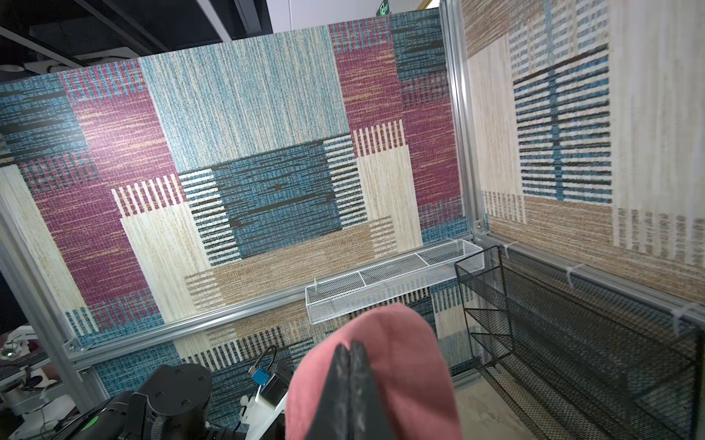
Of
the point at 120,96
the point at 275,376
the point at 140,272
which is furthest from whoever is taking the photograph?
the point at 140,272

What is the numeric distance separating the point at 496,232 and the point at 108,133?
0.906m

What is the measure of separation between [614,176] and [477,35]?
37.2 centimetres

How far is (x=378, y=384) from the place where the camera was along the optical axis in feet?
0.277

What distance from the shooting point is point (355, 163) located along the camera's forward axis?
611 millimetres

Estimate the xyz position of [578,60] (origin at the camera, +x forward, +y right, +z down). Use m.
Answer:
(0.367, 0.341, -0.218)

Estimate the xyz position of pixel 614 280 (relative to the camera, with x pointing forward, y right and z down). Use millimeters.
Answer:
(389, 418, 93)

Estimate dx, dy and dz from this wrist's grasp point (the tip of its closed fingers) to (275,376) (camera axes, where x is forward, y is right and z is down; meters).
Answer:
(0.195, -0.083, 0.124)

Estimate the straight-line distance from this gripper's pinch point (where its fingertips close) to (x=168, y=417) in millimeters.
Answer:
254

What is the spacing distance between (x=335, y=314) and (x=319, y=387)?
1.635ft

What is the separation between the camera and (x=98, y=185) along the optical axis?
51.7cm

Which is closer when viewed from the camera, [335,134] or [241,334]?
[335,134]

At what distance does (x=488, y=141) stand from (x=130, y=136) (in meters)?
0.783

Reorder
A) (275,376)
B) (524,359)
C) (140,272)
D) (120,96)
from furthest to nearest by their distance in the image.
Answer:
(524,359)
(140,272)
(120,96)
(275,376)

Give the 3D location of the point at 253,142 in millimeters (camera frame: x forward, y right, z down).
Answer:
(559, -213, -156)

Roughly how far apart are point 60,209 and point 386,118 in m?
0.727

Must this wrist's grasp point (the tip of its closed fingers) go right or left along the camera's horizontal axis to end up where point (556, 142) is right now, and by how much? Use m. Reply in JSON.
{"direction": "right", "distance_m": 0.364}

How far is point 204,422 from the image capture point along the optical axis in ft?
0.878

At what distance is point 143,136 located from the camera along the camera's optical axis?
20.30 inches

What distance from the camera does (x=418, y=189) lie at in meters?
0.658

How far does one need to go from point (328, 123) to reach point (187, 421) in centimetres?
53.1

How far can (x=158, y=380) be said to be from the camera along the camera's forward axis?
0.260 metres

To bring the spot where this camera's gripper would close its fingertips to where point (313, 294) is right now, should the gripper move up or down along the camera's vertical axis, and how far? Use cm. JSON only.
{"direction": "down", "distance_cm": 12.7}

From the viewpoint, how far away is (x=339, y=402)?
2.56 inches

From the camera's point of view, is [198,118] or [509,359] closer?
[198,118]

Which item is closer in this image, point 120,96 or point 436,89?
point 120,96

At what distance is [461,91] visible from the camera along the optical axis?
61.0cm
